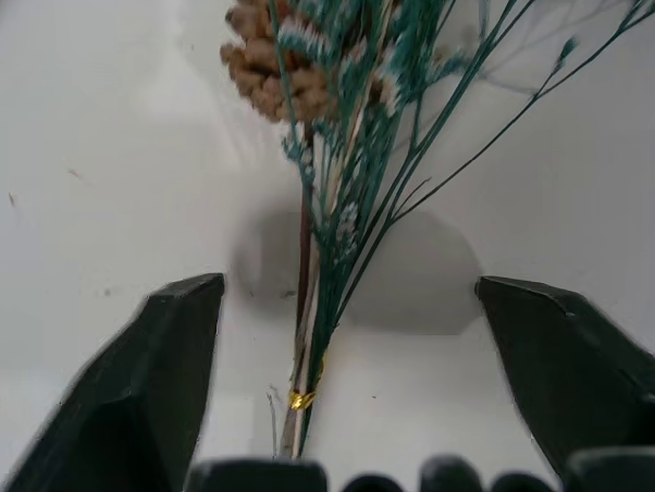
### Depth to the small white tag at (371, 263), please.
I can't answer that: there isn't a small white tag in the photo.

